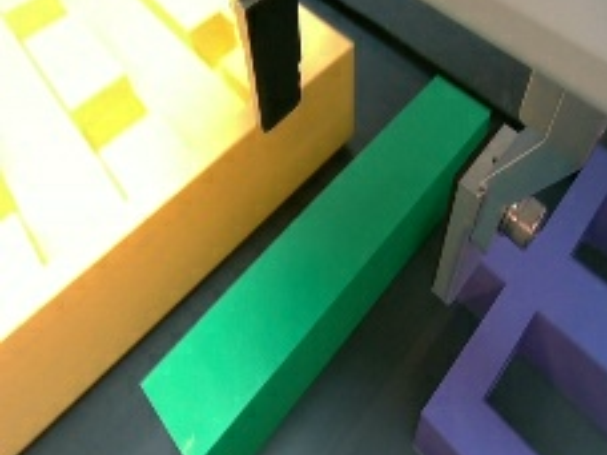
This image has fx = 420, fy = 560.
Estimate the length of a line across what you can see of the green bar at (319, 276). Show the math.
True span ≈ 5.3 cm
Edge pixels: (276, 243), (366, 313)
Span in pixels = √((366 − 276)² + (313 − 243)²) = 114 px
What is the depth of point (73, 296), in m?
0.172
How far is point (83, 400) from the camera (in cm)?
20.1
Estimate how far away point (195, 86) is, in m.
0.229
